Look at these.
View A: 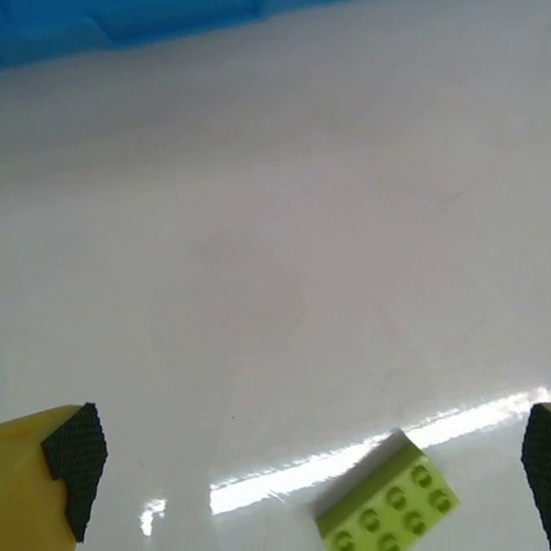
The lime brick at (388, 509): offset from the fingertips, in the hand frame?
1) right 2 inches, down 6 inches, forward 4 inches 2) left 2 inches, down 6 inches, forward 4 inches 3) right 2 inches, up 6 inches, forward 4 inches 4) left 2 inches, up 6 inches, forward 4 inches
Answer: 1
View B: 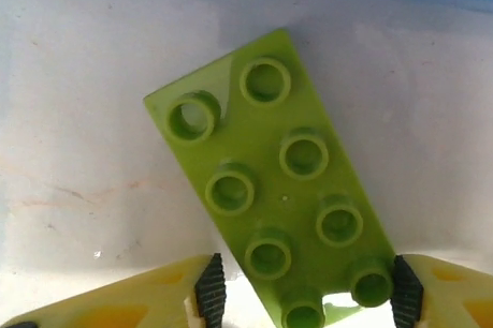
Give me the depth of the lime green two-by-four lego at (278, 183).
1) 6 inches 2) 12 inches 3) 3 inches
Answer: 3
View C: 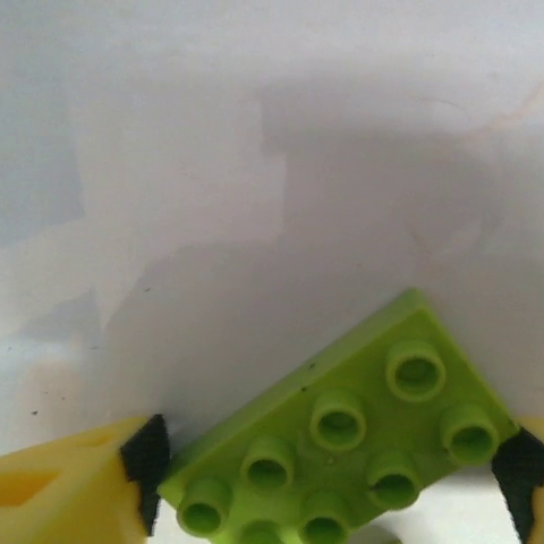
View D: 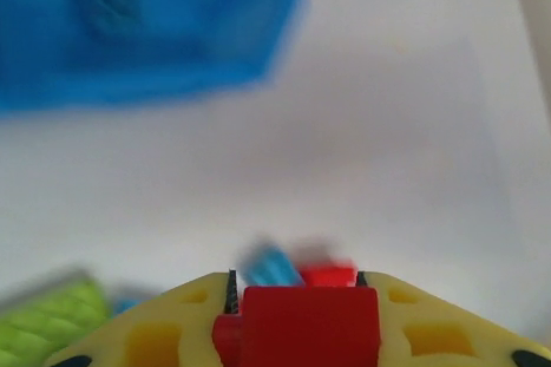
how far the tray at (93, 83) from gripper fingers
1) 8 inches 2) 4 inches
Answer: 1
